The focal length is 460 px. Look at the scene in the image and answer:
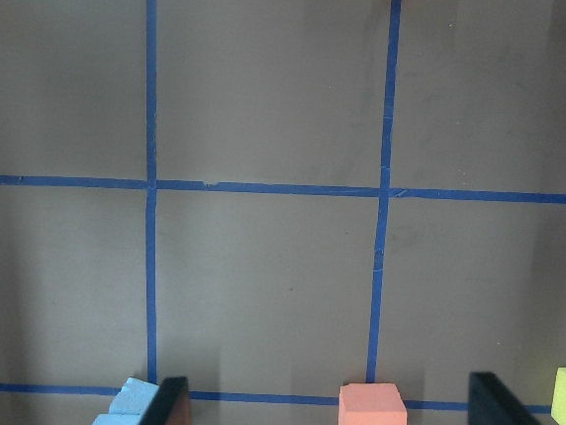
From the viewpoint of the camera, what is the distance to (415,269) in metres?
0.49

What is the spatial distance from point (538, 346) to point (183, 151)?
1.447 ft

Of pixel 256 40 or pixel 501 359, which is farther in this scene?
pixel 501 359

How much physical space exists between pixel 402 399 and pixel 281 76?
0.38 metres

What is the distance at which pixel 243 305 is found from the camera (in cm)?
50.6

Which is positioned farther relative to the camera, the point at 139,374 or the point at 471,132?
the point at 139,374

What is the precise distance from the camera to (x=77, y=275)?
508mm

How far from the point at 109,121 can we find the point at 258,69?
0.16m

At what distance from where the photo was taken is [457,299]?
496mm

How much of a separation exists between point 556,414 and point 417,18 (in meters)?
0.46

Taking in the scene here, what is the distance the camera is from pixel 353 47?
0.46 metres

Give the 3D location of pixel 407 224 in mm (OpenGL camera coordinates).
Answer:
(132, -13, -485)

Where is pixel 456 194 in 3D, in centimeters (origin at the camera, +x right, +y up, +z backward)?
(18.1, 1.9, -47.8)

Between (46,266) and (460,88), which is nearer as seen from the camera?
(460,88)

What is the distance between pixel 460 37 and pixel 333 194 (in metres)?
0.20

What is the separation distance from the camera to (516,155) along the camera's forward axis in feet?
1.54

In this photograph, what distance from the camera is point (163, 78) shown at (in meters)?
0.47

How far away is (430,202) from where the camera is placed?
18.93 inches

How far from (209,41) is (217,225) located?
7.38 inches

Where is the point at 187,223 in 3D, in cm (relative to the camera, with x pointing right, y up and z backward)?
(-10.2, -1.2, -49.4)

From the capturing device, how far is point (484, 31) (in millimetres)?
454
